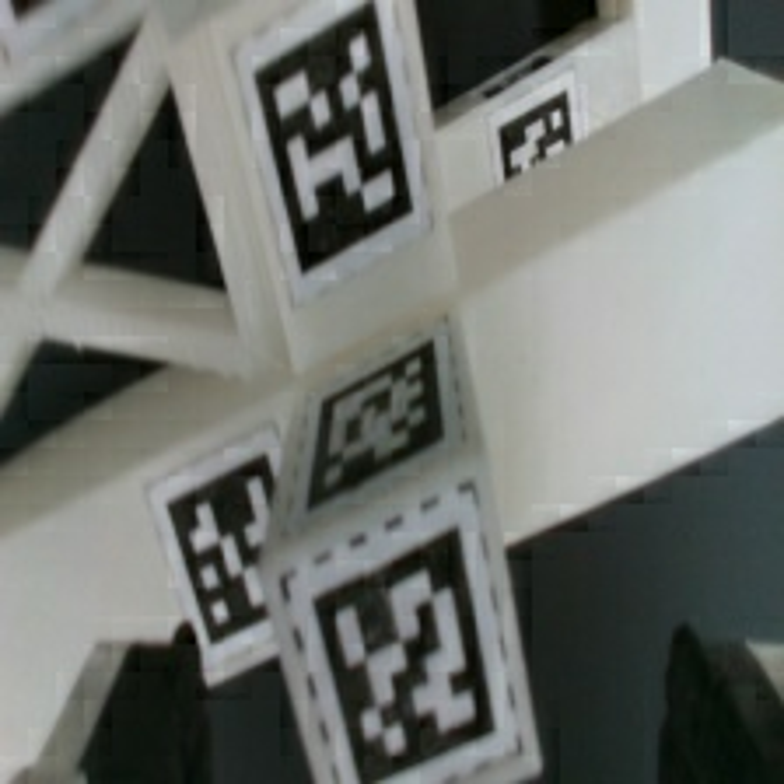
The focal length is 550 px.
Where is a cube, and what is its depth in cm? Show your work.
Pixel: (386, 575)
Edges: (266, 593), (499, 546)
Span in pixels = √((499 - 266)² + (593 - 546)²) = 238 px
Actual span ≈ 3.1 cm
Depth = focal length · actual span / span in pixels = 550 · 3.1 / 238 = 7.2 cm
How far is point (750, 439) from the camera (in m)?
0.221
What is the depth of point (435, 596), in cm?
7.4
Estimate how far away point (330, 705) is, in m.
0.078
